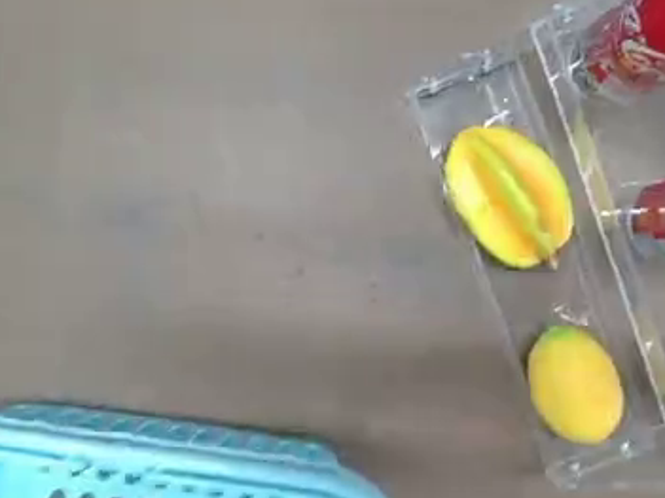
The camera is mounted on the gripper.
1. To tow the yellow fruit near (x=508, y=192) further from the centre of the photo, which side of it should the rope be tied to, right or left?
right
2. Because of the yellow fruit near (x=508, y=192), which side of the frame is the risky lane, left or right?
right
